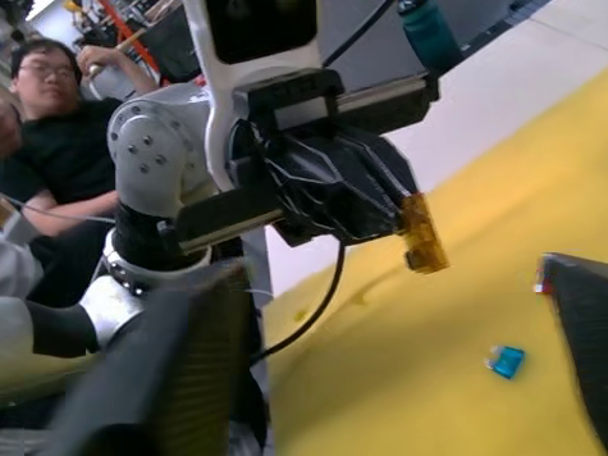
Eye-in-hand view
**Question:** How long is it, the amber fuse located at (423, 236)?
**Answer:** 2.0 centimeters

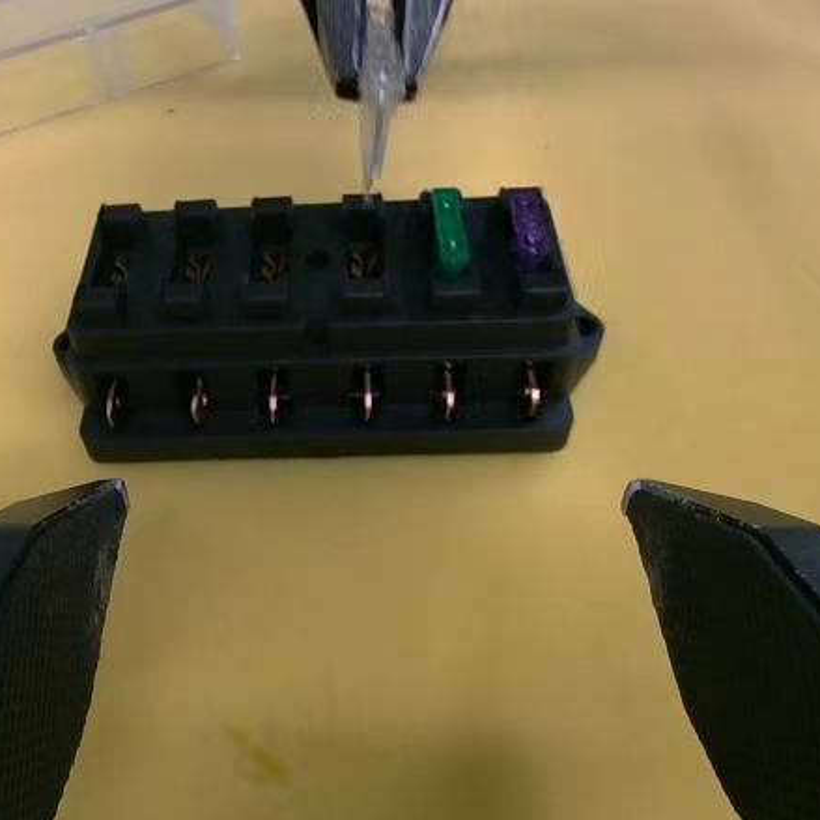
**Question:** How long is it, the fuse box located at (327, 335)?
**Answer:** 10.2 centimeters

